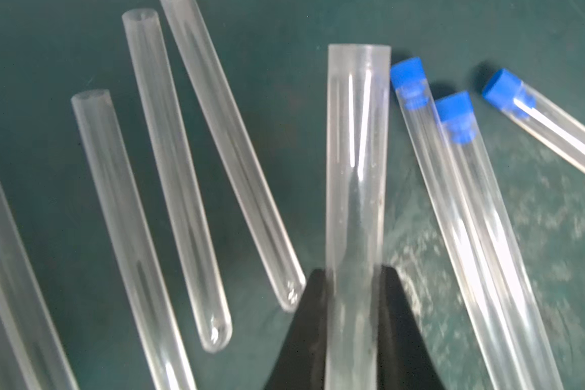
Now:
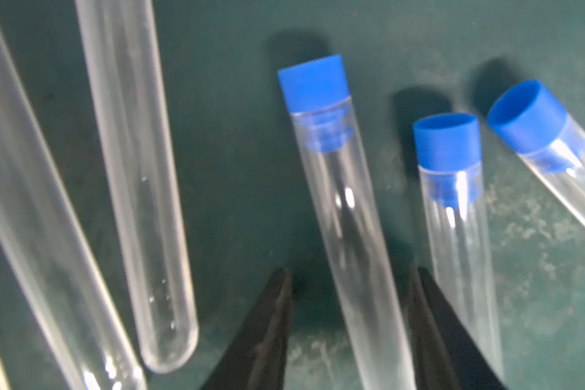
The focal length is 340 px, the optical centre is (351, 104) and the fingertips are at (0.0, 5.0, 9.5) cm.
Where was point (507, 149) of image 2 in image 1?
[494, 108]
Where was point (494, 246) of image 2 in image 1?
[501, 168]
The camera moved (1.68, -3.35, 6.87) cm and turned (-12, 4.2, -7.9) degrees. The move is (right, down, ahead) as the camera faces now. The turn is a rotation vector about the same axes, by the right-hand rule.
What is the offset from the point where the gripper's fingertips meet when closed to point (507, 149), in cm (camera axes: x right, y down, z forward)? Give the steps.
In image 1: (494, 108)
Lens distortion: small
With the camera's turn undone = (494, 108) rotated by (12, -4.2, 7.9) degrees = (470, 55)
Shift in y = 55 - 149 = -94 px
Pixels from centre = 55 - 104 = -49 px
Depth = (focal length * move down - pixels from centre * move ahead) / shift = (340 * (-3.35) - (-49) * 6.87) / (-94) = (-1139 - (-336.63)) / (-94) = -802.37 / (-94) = 8.5 cm
Right of the camera = (x - centre x) * depth / focal length = (507 - 351) * 8.5 / 340 = 3.9 cm
Down from the camera = (y - centre y) * depth / focal length = (149 - 104) * 8.5 / 340 = 1.1 cm
From the fingertips = (right, down, depth) - fingertips = (3.9, 1.1, 8.5) - (0.0, 5.0, 9.5) = (3.9, -3.9, -1.0) cm
Between the fingers? no
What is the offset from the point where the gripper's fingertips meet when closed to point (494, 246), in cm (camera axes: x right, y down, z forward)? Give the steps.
In image 1: (501, 168)
Lens distortion: small
With the camera's turn undone = (501, 168) rotated by (12, -4.2, 7.9) degrees = (464, 113)
Shift in y = 113 - 246 = -133 px
Pixels from centre = 113 - 104 = 9 px
Depth = (focal length * move down - pixels from centre * move ahead) / shift = (340 * (-3.35) - 9 * 6.87) / (-133) = (-1139 - 61.83) / (-133) = -1200.83 / (-133) = 9.0 cm
Right of the camera: about 3.8 cm
Down from the camera: about 3.5 cm
From the fingertips = (right, down, depth) - fingertips = (3.8, 3.5, 9.0) - (0.0, 5.0, 9.5) = (3.8, -1.5, -0.5) cm
Between the fingers? maybe
